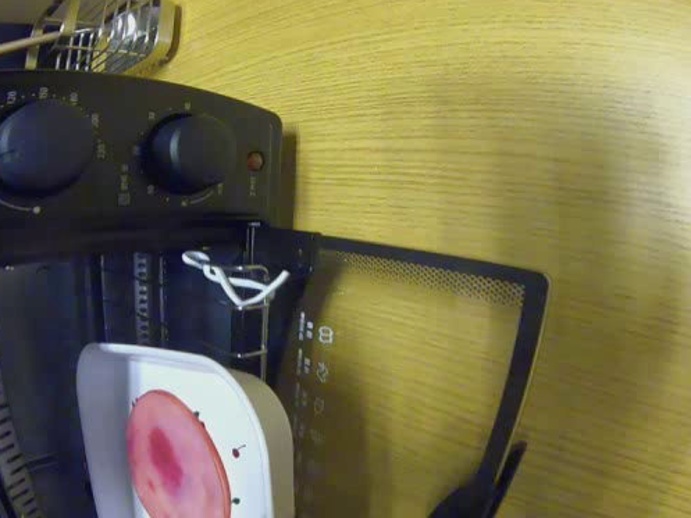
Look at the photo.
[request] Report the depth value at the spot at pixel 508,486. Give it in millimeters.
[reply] 168 mm
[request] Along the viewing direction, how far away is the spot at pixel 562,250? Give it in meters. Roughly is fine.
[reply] 0.16 m
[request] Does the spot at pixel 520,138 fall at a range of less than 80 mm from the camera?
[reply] no
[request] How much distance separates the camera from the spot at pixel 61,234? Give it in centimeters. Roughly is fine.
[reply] 14 cm
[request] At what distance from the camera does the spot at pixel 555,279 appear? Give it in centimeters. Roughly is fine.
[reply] 16 cm
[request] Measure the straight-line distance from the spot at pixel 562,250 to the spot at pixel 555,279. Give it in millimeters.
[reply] 14 mm
